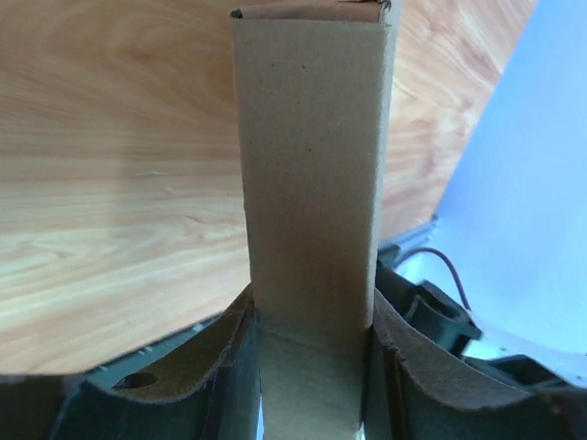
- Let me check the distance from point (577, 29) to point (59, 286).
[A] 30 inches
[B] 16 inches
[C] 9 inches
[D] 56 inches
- [A] 30 inches
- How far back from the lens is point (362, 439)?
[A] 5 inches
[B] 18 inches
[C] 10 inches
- [A] 5 inches
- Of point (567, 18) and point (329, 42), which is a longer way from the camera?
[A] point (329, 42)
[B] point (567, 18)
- [B] point (567, 18)
